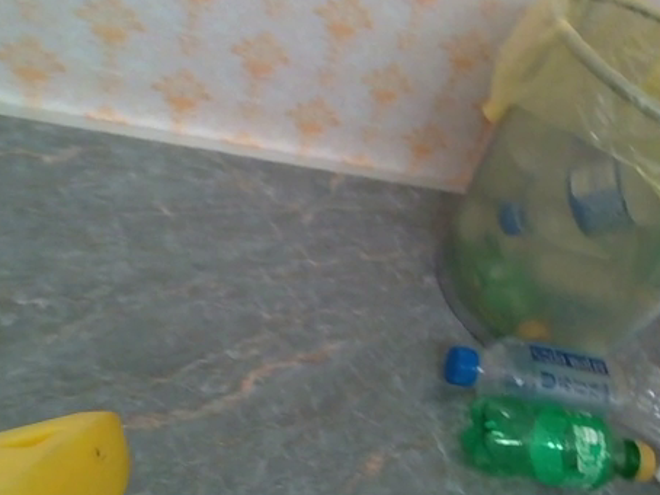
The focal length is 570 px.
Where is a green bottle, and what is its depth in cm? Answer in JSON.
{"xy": [548, 441], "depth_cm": 43.0}
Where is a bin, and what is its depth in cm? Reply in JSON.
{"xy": [519, 204], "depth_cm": 47.6}
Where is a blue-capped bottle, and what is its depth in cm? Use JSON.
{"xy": [541, 374], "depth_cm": 47.4}
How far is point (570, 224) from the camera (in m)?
0.443
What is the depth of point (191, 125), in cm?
63.5
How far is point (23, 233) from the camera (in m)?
0.459
